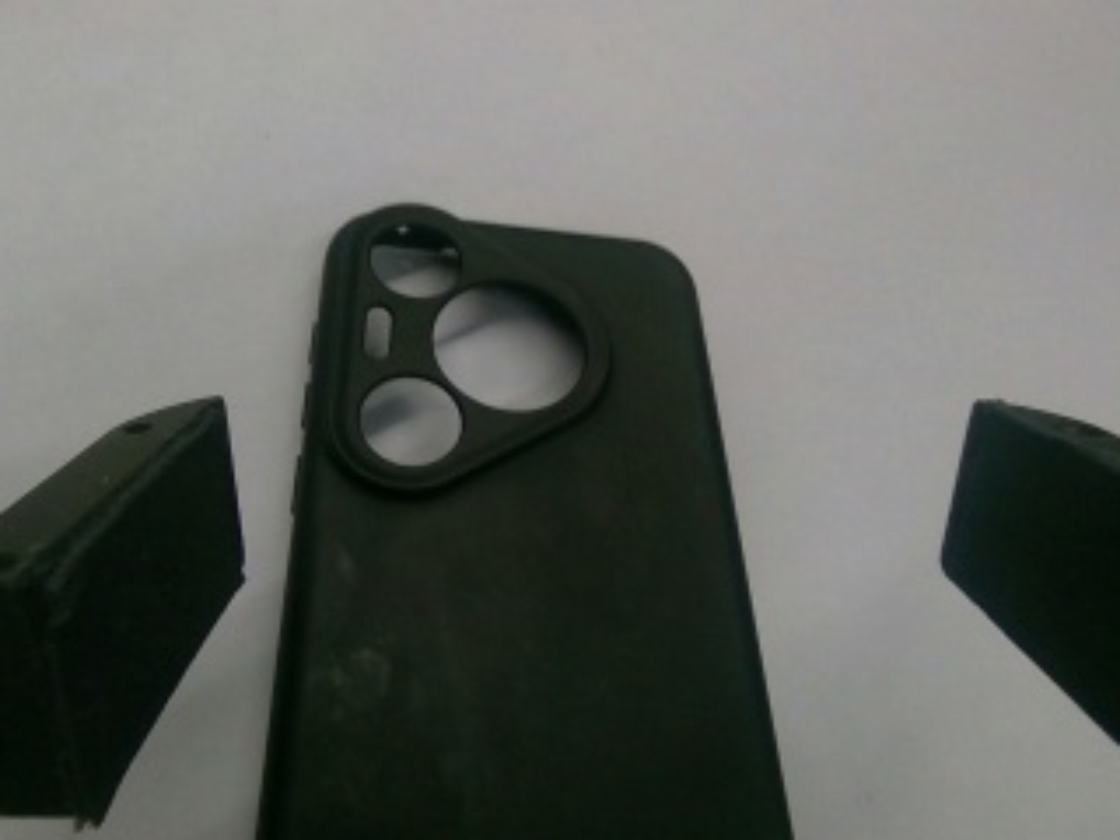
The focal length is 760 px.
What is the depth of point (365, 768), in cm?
10.7
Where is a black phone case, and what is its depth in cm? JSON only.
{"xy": [519, 673], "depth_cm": 11.7}
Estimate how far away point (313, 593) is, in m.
0.12
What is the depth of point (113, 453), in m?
0.08
